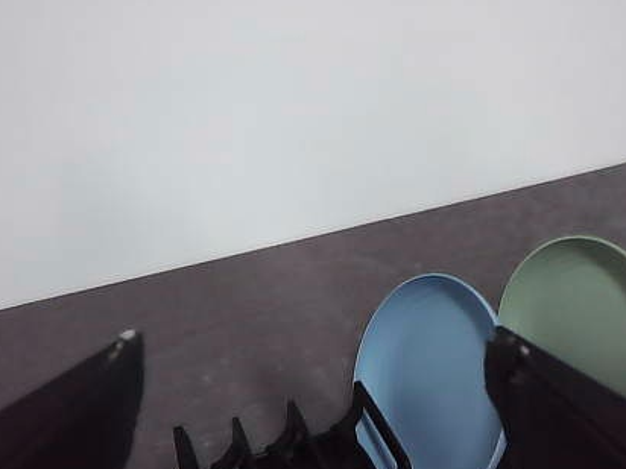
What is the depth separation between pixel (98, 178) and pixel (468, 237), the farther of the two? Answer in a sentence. With pixel (98, 178) set to zero depth, pixel (468, 237) sits at 132 millimetres.
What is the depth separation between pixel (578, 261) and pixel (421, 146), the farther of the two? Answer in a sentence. With pixel (578, 261) set to zero depth, pixel (421, 146) sits at 339 millimetres.
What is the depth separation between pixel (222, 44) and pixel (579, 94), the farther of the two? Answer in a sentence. With pixel (222, 44) set to zero depth, pixel (579, 94) sits at 232 millimetres.
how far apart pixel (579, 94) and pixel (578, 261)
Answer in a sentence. The vector from pixel (579, 94) to pixel (578, 261) has a length of 487 millimetres.
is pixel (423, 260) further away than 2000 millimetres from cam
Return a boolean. false
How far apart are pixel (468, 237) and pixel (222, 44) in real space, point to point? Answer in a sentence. Taking depth into account, pixel (468, 237) and pixel (222, 44) are 435 millimetres apart.
